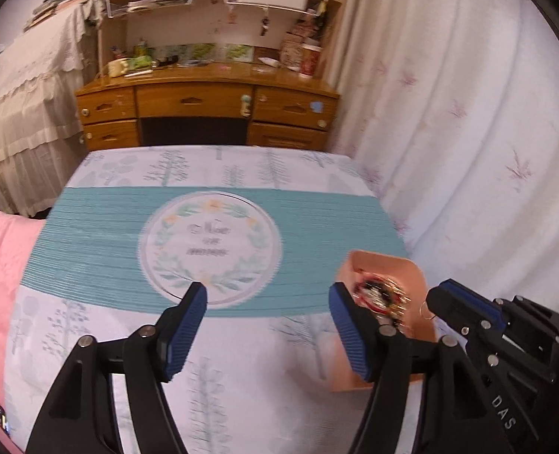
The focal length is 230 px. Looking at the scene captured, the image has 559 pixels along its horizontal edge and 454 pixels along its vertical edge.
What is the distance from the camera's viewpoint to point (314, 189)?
437mm

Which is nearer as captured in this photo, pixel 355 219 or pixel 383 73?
pixel 355 219

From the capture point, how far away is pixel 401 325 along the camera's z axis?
0.889 feet

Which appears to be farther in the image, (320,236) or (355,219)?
(355,219)

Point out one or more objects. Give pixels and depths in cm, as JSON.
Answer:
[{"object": "round printed emblem", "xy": [210, 245], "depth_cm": 30.8}, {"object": "jewelry", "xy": [381, 298], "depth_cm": 27.6}, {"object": "wooden desk", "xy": [208, 100], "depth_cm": 76.8}]

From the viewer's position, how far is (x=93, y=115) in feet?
2.212

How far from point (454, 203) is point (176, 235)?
49.7 centimetres

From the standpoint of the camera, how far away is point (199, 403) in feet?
0.570

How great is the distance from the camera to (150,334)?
68 millimetres

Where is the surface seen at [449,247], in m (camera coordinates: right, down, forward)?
(0.342, 0.042, 0.364)

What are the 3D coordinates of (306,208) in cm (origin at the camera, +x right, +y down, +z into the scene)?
(4.6, -3.2, 39.5)

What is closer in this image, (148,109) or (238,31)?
(148,109)

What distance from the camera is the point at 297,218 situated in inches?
14.84

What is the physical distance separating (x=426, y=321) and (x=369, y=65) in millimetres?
780

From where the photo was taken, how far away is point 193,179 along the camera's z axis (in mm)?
393

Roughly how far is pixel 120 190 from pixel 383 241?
48.6 cm

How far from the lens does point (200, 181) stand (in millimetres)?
393

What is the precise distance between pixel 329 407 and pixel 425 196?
1.697 feet
